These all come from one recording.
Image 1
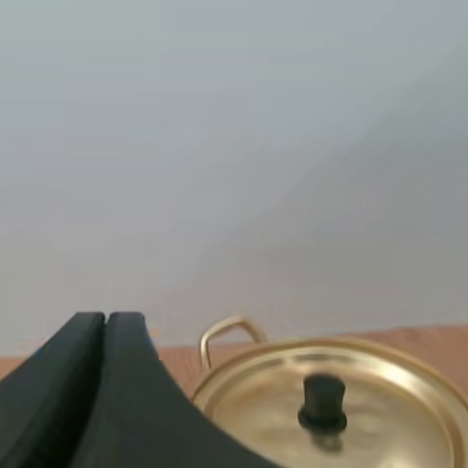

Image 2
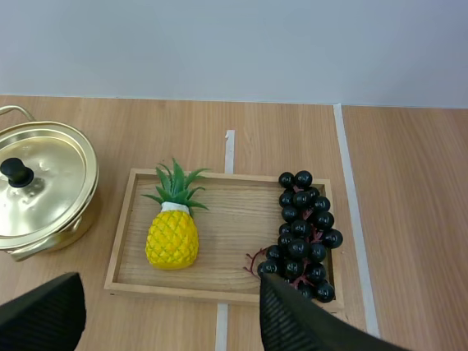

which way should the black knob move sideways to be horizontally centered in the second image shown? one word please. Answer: Right.
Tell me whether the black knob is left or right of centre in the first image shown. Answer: Right.
